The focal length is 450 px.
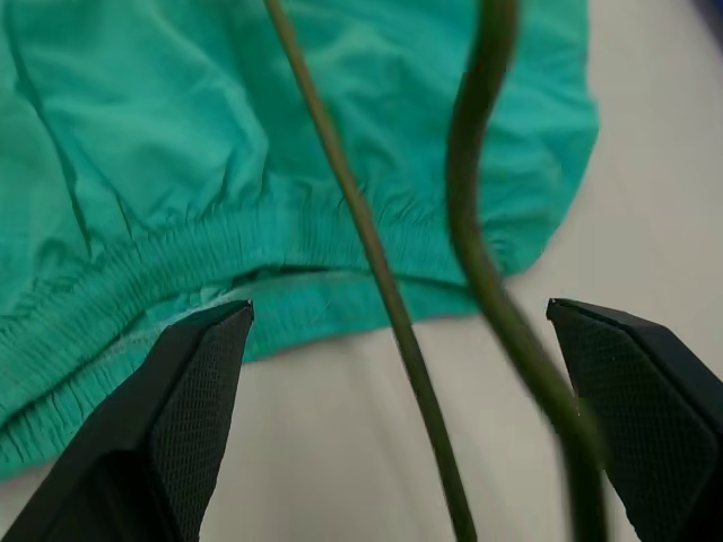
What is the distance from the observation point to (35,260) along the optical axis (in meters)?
0.141

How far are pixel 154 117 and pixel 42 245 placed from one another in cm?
6.0

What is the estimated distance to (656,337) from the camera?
73 mm

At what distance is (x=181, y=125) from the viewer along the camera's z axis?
0.549ft

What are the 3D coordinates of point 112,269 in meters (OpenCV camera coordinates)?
(-0.085, -0.001, 0.152)

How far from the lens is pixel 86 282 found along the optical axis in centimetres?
14.7

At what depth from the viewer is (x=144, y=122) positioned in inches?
6.45

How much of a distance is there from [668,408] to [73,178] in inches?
6.93

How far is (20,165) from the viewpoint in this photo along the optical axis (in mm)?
145

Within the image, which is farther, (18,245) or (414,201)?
(414,201)

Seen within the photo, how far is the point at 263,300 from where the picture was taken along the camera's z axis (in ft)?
0.569

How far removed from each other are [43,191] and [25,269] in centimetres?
2.7

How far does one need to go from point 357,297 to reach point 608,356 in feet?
0.392

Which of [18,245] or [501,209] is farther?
[501,209]

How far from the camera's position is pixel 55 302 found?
14.2 centimetres

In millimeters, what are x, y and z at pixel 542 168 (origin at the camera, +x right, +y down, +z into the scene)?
(97, -54, 232)

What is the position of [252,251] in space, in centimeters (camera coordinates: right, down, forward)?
(-4.1, -0.8, 17.3)

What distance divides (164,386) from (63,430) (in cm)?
10.5

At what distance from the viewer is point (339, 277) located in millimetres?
188

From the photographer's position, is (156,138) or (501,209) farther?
(501,209)

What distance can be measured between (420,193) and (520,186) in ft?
0.191
